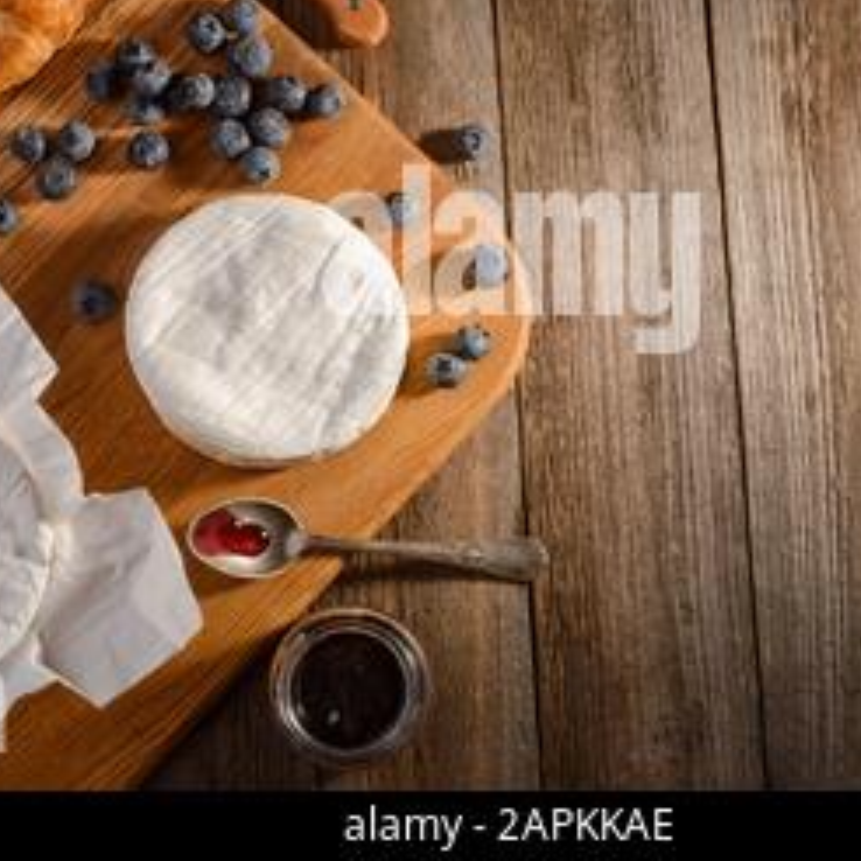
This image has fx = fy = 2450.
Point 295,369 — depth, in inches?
About 36.3 inches

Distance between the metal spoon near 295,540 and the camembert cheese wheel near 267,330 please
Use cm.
About 8.2 centimeters

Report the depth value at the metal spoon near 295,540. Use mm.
About 936 millimeters

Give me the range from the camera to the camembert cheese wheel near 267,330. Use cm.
About 92.1 centimeters

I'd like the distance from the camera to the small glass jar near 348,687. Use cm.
About 95.6 centimeters

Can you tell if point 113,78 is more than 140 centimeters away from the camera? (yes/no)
No

